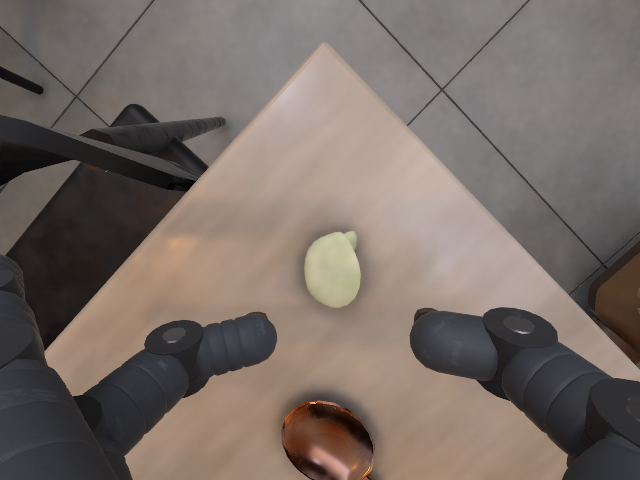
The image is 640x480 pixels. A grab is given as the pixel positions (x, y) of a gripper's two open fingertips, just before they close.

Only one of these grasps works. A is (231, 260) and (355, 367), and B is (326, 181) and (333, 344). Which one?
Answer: B

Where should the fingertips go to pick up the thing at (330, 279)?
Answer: [[280, 268], [381, 263]]

